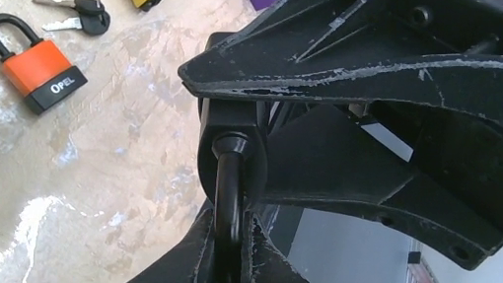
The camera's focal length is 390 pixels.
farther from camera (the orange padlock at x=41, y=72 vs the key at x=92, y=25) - the key
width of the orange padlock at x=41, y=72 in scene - 4 cm
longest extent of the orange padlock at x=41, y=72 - 7 cm
